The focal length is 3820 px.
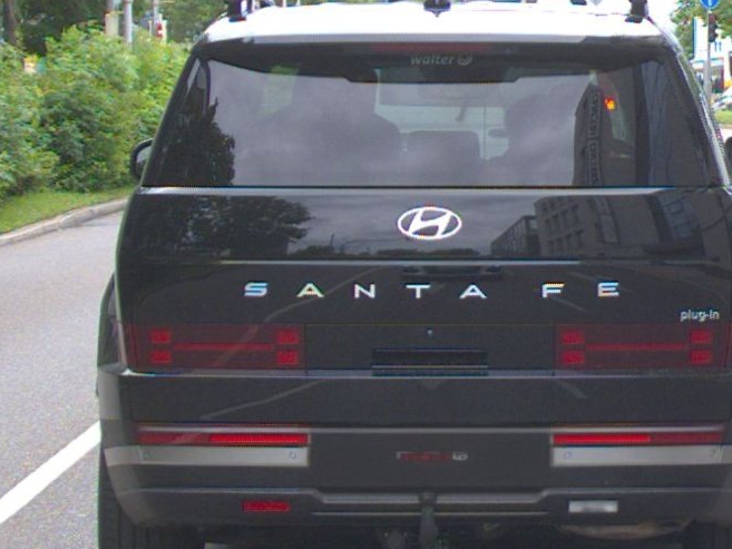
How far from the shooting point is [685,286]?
9543 millimetres

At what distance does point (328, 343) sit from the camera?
9628mm

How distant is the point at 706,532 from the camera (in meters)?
9.57

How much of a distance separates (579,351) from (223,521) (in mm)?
984

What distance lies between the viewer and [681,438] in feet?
31.3

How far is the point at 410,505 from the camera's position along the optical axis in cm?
962

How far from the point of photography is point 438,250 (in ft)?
31.0

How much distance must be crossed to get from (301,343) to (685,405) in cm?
97

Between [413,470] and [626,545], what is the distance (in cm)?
57

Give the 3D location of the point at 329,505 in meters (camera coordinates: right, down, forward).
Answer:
(-0.09, 0.57, 9.61)

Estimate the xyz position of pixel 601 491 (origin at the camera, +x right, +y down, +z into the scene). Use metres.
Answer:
(0.59, 0.54, 9.58)

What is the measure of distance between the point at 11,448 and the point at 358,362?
6.33 m

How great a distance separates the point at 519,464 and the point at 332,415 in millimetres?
483

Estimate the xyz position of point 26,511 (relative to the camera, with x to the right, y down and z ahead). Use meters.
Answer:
(-1.18, 0.82, 13.47)

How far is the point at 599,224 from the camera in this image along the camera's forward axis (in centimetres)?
954

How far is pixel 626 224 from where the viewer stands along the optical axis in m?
9.55

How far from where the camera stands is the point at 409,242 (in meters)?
9.22
